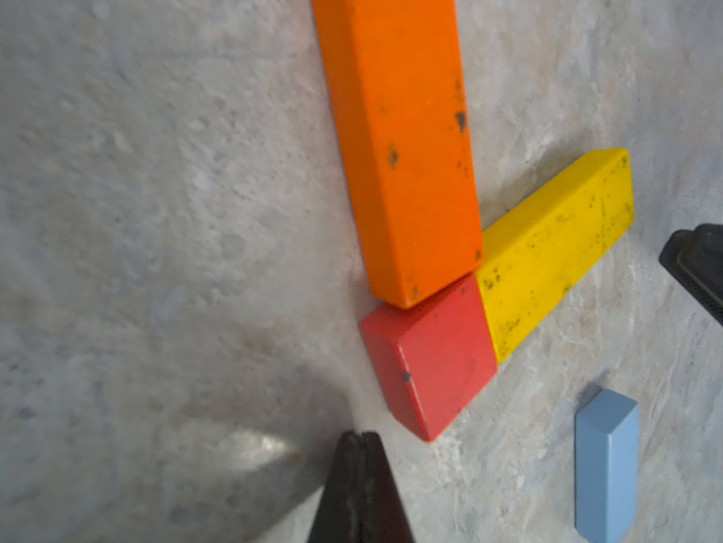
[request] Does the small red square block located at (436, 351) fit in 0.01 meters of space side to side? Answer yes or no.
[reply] no
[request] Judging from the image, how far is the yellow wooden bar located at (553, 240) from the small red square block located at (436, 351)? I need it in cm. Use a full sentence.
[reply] The Euclidean distance from the yellow wooden bar located at (553, 240) to the small red square block located at (436, 351) measures 5.4 centimeters.
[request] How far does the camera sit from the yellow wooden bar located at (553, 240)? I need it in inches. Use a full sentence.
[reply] The z-distance from the camera to the yellow wooden bar located at (553, 240) is 4.6 inches.
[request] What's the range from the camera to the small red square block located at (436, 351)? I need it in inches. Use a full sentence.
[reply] The small red square block located at (436, 351) is at a depth of 3.6 inches.
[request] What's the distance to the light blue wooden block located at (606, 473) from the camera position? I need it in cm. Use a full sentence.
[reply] The distance between the lens and the light blue wooden block located at (606, 473) is 16.3 centimeters.
